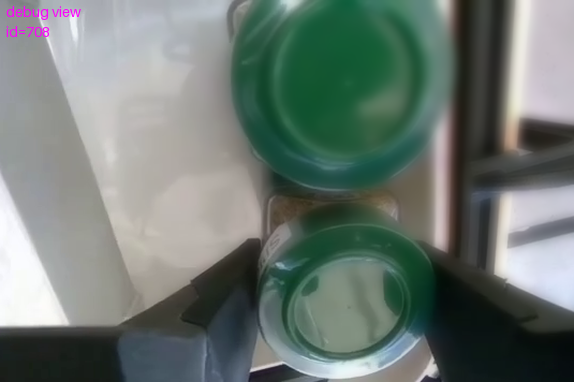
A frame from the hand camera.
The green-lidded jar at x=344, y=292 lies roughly 27 mm from the fingertips.
